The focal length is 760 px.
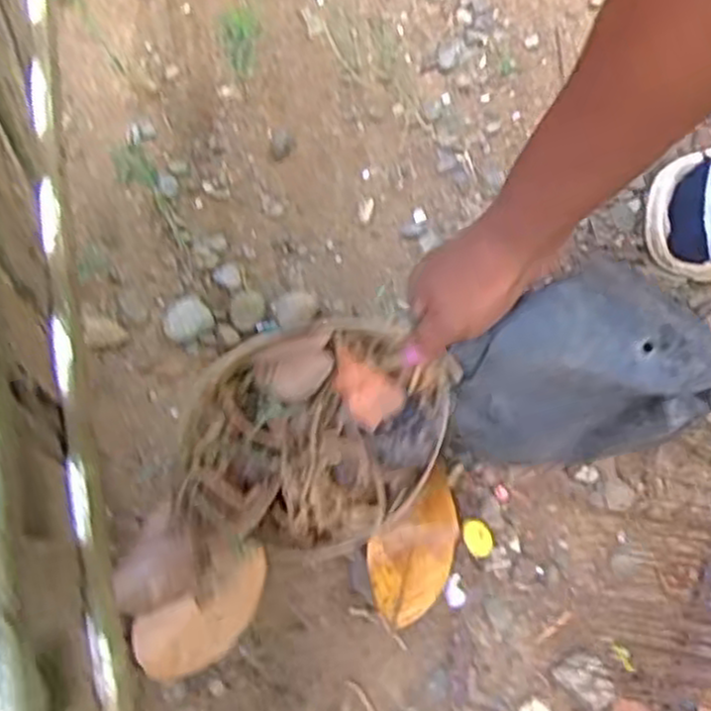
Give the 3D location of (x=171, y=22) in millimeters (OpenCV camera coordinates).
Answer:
(-157, -284, 644)

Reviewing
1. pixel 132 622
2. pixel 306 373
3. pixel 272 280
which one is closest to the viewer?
pixel 306 373

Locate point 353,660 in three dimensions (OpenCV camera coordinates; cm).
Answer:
(-0.2, 22.9, 56.9)

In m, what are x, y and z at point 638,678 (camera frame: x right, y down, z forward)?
(0.211, 0.241, 0.564)

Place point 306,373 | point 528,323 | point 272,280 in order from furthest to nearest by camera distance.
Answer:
point 272,280
point 306,373
point 528,323

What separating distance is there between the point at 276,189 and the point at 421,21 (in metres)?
0.20

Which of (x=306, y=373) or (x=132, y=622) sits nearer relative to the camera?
(x=306, y=373)

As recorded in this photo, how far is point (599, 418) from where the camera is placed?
0.49 m

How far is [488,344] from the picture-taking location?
1.400 feet

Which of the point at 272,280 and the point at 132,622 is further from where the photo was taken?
the point at 272,280

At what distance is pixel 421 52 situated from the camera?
0.65 m

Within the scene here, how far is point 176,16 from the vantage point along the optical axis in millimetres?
645

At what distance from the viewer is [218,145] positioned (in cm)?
62.7

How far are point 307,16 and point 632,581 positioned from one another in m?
0.54

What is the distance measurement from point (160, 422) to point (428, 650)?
0.27 meters

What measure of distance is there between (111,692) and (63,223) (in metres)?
0.23

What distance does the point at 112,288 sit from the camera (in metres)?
0.59

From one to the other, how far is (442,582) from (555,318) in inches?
9.17

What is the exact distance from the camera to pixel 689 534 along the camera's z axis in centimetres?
59.0

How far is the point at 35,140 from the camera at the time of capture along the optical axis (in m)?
0.39

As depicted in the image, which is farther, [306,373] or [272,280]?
[272,280]

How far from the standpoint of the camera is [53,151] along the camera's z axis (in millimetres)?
401

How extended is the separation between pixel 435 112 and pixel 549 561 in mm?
378
